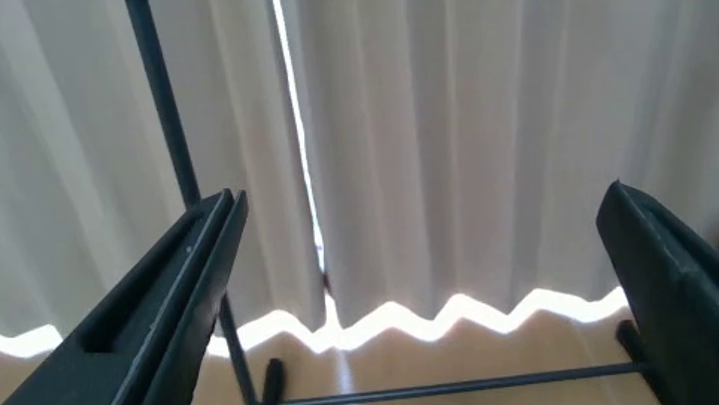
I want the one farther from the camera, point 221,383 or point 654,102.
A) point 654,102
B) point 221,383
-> B) point 221,383
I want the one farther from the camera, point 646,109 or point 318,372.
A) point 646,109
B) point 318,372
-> B) point 318,372
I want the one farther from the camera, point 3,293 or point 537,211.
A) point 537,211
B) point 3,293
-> B) point 3,293
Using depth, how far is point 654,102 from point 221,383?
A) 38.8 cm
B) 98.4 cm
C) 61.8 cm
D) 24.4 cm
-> B) 98.4 cm
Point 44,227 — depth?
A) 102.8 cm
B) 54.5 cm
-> A) 102.8 cm
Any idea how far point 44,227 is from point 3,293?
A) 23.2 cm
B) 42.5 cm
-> A) 23.2 cm
